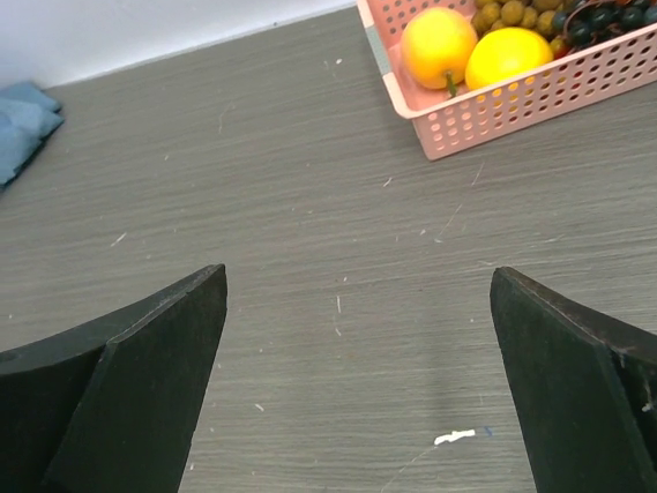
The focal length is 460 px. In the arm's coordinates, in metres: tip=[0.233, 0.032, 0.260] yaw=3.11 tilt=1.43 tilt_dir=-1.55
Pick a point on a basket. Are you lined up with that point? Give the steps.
Basket: pixel (544, 95)
Going straight down, the gripper lands at: (456, 402)
Offset right in the picture ≈ 0.114 m
Offset up in the picture ≈ 0.259 m
Picture right, in the arm's axes = (cos(yaw), sin(yaw)) = (cos(3.11), sin(3.11)) = (-1.000, 0.032)
Picture up, in the arm's axes = (-sin(yaw), cos(yaw)) = (-0.032, -1.000)
Move = offset right × picture right + offset up × picture up = 0.114 × (-1.000, 0.032) + 0.259 × (-0.032, -1.000) = (-0.122, -0.255) m
Goal = tip + move = (0.233, 0.032) + (-0.122, -0.255) = (0.111, -0.223) m
Distance to move = √((-0.122)² + (-0.255)²) = 0.283 m
Lined up (within 0.02 m)? 0.283 ≥ 0.02, so no
